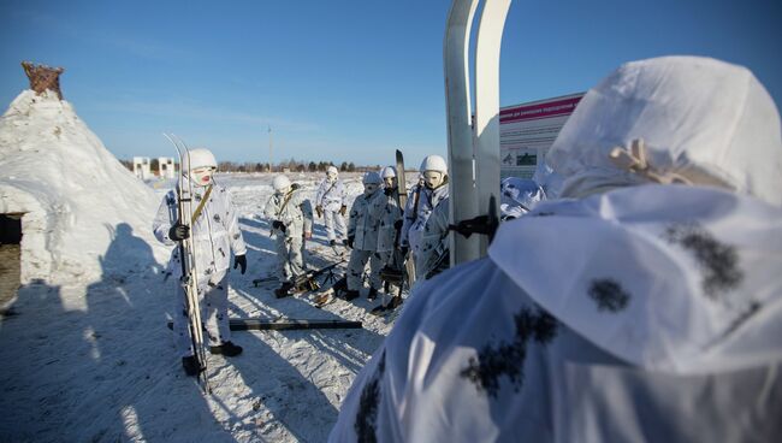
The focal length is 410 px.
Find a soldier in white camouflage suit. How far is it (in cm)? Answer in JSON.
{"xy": [208, 255], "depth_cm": 323.8}
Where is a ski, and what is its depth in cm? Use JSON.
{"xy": [190, 264], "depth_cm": 300.4}
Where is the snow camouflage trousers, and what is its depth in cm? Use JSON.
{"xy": [208, 313], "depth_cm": 345.1}
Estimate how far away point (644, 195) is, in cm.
92.8
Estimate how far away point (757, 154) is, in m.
0.976
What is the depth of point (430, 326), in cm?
107.3
